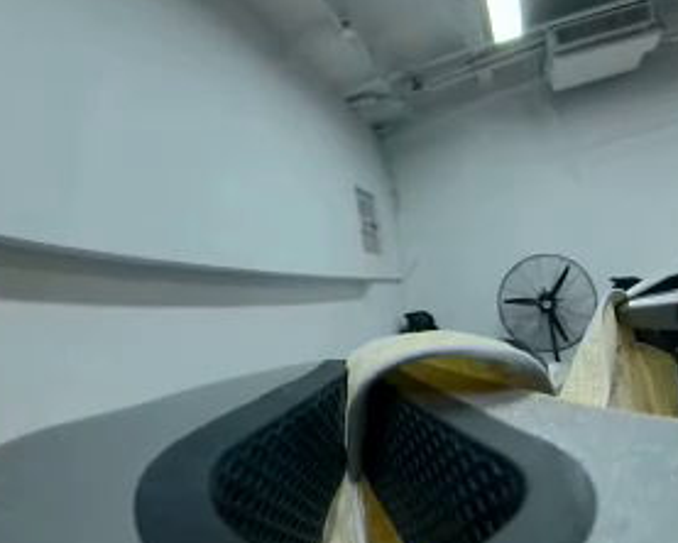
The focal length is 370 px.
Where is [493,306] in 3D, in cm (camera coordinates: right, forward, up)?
(139.3, 329.2, -36.3)

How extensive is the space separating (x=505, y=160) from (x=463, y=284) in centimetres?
125.8

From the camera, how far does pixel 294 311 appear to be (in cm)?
221.1

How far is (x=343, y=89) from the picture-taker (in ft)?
9.716

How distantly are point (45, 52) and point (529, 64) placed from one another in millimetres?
3733

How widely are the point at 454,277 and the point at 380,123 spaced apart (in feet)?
5.752

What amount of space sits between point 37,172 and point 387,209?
298.8 cm

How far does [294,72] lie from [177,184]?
1456 millimetres

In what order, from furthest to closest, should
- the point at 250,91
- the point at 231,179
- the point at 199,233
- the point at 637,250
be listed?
the point at 637,250, the point at 250,91, the point at 231,179, the point at 199,233

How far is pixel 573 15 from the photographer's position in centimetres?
199.8

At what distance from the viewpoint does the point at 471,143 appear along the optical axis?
3354 millimetres

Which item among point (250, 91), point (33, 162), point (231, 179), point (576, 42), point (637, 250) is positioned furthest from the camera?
point (637, 250)

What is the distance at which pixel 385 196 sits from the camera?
3.576 metres

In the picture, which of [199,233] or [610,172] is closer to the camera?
[199,233]

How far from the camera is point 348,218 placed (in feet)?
9.065

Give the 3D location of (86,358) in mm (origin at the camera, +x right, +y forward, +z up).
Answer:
(-834, 1146, -326)

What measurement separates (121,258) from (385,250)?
243.4cm

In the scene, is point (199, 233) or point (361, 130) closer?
point (199, 233)

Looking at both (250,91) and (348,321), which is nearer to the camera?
(250,91)

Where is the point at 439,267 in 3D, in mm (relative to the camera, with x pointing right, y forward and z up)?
(957, 3514, 15)

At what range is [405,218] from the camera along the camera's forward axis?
367.3 centimetres

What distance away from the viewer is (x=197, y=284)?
63.52 inches

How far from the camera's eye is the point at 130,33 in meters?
1.181
